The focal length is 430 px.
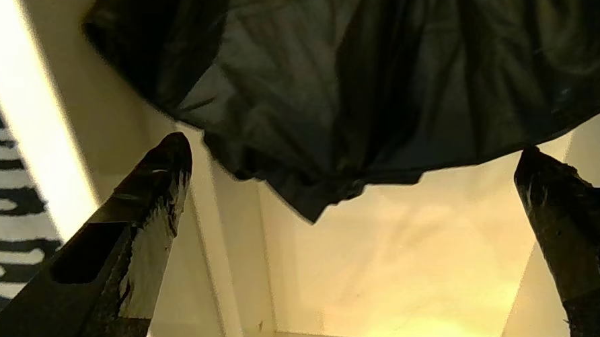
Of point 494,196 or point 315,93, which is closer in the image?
point 315,93

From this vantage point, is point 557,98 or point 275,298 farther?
point 275,298

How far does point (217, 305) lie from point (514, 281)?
202mm

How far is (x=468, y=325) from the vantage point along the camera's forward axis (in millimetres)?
325

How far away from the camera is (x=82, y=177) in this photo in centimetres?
13.7

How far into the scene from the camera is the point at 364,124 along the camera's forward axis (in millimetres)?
152

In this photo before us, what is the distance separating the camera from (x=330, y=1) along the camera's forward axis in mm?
137

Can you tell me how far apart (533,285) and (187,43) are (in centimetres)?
25.7

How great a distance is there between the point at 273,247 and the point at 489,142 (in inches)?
7.54

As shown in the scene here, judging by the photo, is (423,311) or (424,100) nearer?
(424,100)

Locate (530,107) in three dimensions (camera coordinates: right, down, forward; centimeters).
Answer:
(7.8, -2.1, 14.3)

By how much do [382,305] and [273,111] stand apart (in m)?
0.228

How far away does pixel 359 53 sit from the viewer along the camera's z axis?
14.2 cm

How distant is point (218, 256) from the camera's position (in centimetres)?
23.5

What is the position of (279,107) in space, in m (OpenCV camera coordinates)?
(-0.007, -0.021, 0.150)

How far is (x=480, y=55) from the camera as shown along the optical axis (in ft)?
0.466

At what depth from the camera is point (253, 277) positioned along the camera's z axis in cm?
28.6

